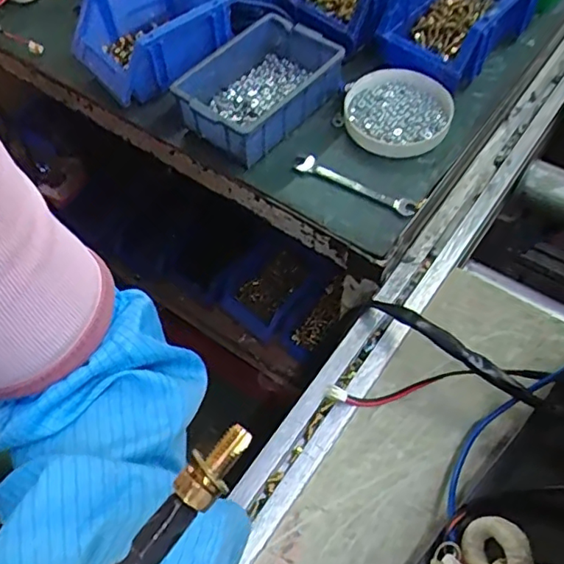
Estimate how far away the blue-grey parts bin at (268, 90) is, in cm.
58.0
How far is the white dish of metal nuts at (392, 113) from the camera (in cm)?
60.0
